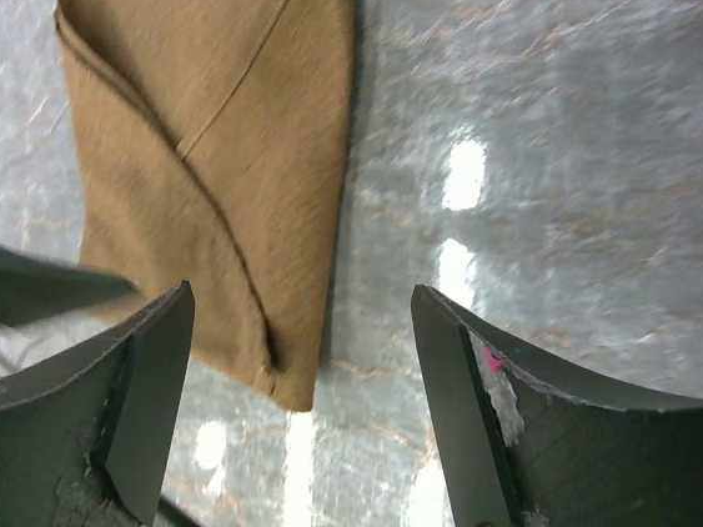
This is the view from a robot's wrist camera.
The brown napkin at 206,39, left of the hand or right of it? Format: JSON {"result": "left"}
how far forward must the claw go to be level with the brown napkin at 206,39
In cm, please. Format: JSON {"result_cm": 16.7}
